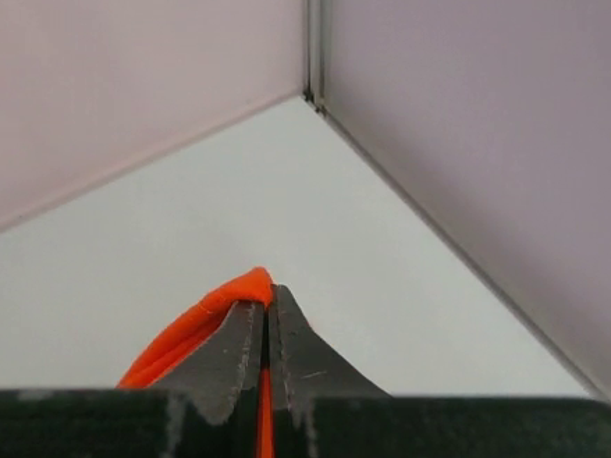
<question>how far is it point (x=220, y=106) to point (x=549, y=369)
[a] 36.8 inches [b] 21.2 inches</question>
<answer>b</answer>
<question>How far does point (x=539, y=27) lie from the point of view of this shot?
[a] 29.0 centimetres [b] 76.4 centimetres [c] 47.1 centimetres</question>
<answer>c</answer>
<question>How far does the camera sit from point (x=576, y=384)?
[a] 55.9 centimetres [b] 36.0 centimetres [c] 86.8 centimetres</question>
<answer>a</answer>
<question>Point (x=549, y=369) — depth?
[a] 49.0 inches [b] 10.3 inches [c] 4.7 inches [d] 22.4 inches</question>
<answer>d</answer>
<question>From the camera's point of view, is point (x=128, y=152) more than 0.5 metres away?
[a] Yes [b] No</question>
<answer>a</answer>
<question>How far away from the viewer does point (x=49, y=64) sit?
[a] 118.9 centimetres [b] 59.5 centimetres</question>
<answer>b</answer>
